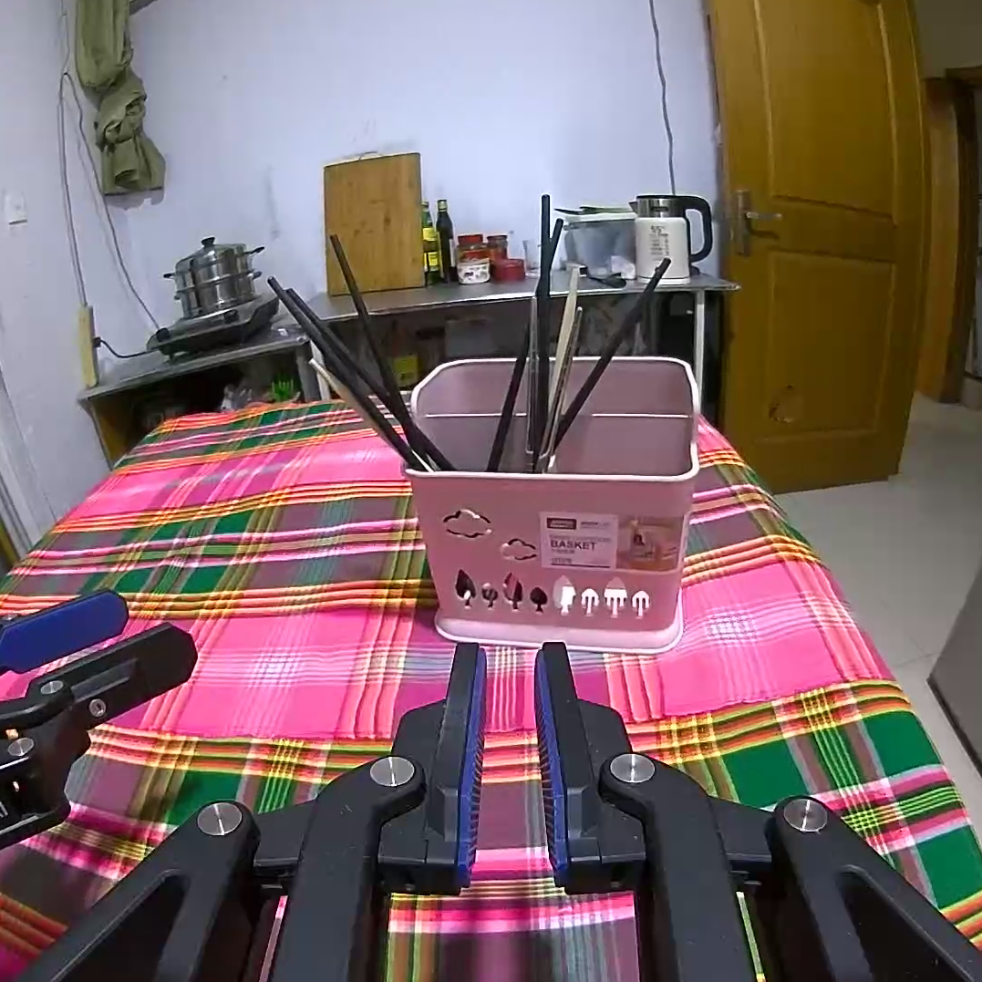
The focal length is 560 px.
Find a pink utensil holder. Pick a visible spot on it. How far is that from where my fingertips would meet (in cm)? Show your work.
Where the fingertips would meet: pixel (509, 675), depth ≈ 12.9 cm
Pink utensil holder: pixel (572, 552), depth ≈ 28.2 cm
Forward = object depth − fingertip depth = 28.2 − 12.9 = 15.3 cm
Right of the fingertips ≈ 3.3 cm
Down from the fingertips ≈ -2.0 cm
Total distance = √(forward² + right² + down²) = √(15.3² + 3.3² + (-2.0)²) = 15.8 cm
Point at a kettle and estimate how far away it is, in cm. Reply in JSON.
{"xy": [663, 231], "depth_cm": 122.1}
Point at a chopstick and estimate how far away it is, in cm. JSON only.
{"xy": [562, 428], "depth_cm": 28.9}
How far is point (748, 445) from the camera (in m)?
1.649
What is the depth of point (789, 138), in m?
1.158
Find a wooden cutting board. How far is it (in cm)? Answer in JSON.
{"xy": [374, 198], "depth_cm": 148.0}
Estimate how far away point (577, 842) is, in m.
0.066
